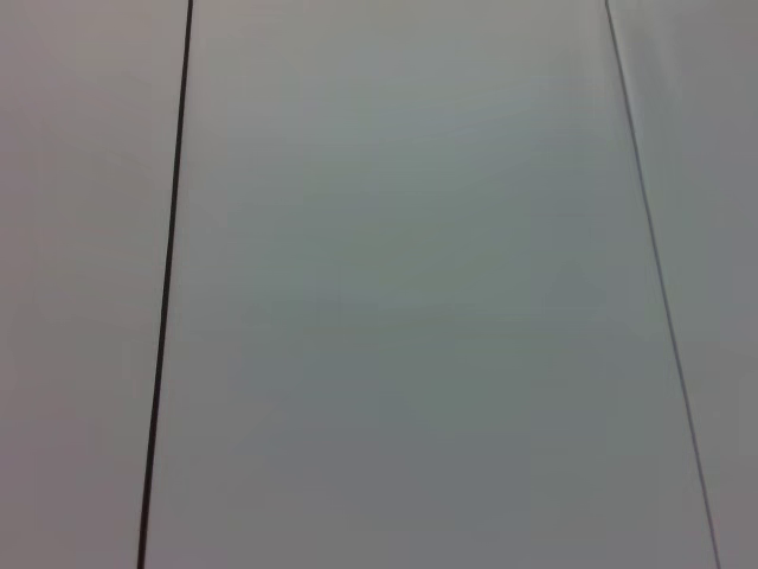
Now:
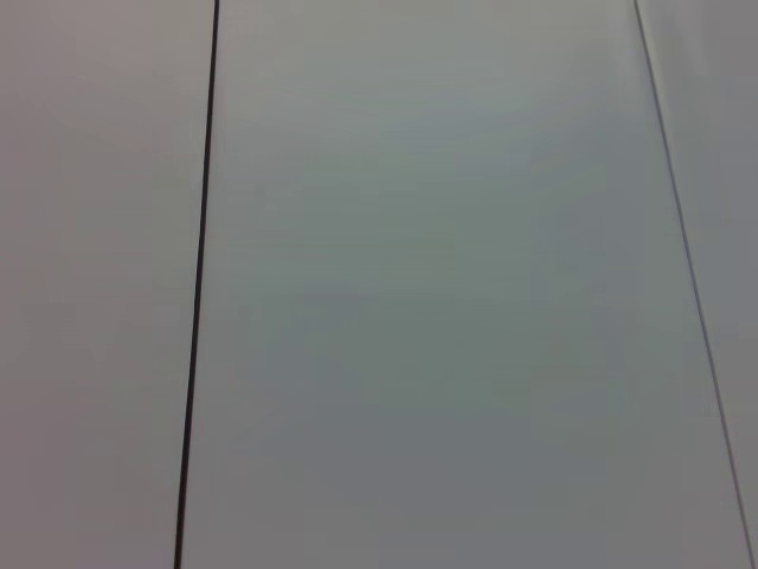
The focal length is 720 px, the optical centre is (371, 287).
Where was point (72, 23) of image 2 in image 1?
[41, 26]
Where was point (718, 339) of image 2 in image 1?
[689, 350]
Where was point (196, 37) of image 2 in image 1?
[167, 42]
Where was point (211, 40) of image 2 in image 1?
[183, 45]
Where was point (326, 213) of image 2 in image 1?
[298, 222]
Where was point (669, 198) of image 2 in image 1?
[642, 209]
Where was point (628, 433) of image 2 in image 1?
[599, 443]
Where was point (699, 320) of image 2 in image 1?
[670, 331]
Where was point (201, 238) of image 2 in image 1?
[171, 246]
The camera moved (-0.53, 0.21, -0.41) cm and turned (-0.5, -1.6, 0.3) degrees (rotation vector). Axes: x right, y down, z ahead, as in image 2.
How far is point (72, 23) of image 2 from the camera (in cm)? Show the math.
Match in image 1: (41, 26)
Lens distortion: small
Corrected for the turn = (41, 26) rotated by (0.5, 1.6, -0.3) degrees = (63, 24)
Parallax in x = 63 − 72 = -9 px, too small to triangulate
Estimated depth ≈ 48.8 cm
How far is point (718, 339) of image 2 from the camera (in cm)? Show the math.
Match in image 1: (689, 350)
Lens distortion: small
Corrected for the turn = (689, 350) rotated by (0.5, 1.6, -0.3) degrees = (713, 343)
Parallax in x = 713 − 718 = -5 px, too small to triangulate
Estimated depth ≈ 53.9 cm
